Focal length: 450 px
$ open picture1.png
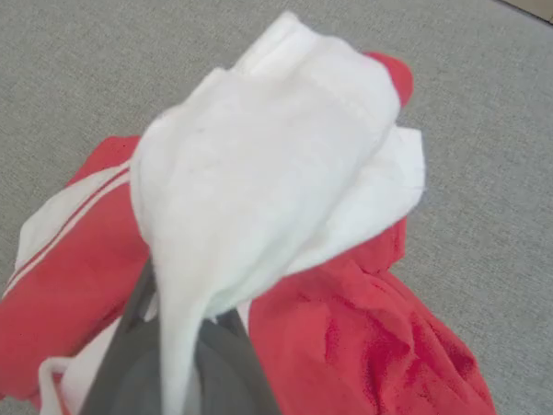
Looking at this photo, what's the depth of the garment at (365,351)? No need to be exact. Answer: 206 mm
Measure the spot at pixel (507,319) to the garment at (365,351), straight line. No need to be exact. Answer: 85 mm
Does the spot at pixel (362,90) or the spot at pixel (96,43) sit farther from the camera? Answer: the spot at pixel (96,43)
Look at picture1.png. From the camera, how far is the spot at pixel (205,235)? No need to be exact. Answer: 83 mm
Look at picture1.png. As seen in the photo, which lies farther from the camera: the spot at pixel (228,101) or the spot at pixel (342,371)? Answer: the spot at pixel (342,371)
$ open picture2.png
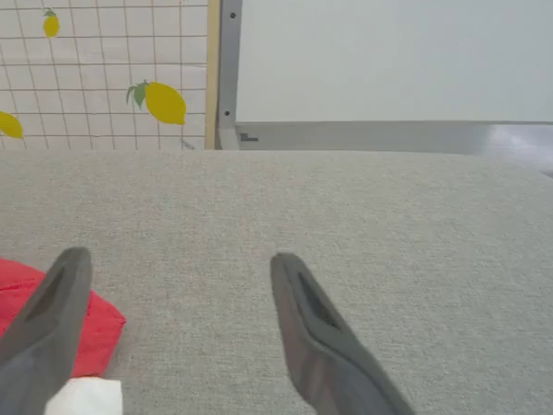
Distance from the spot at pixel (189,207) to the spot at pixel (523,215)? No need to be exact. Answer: 261 mm
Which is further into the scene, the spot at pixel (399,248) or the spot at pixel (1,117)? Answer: the spot at pixel (1,117)
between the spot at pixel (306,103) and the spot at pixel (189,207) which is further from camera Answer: the spot at pixel (306,103)
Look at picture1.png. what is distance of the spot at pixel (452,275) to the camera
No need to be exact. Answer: 253 mm
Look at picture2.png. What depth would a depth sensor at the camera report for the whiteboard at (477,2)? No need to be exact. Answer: 1089 mm
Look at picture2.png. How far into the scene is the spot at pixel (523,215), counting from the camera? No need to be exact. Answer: 406 mm
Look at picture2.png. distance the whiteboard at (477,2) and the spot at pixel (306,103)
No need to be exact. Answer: 398 mm
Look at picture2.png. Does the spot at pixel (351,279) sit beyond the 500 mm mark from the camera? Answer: nope
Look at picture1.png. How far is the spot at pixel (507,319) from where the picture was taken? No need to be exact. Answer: 249 mm
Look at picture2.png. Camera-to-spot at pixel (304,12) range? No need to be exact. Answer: 1034 mm
